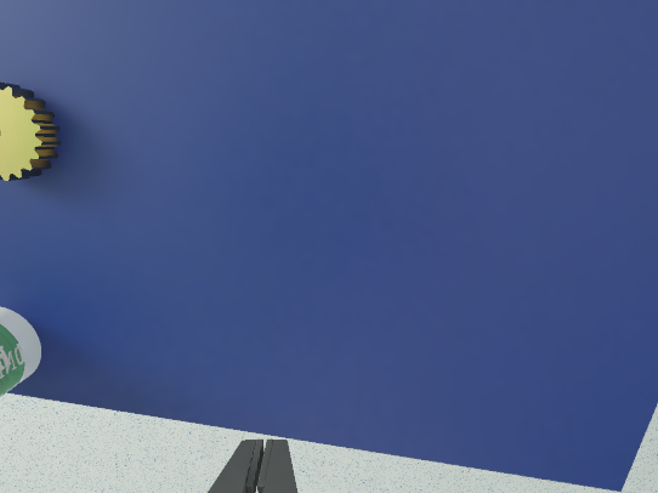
my fingertips and the gear located at x=3, y=130: how far apart? I need it in meters. Roughly is fine. Number only. 0.19
my fingertips and the spot at pixel x=113, y=130: how far apart? I need it in meters. Roughly is fine. Number only. 0.18
my fingertips and the spot at pixel x=600, y=369: how far apart? I need it in meters. Roughly is fine. Number only. 0.20
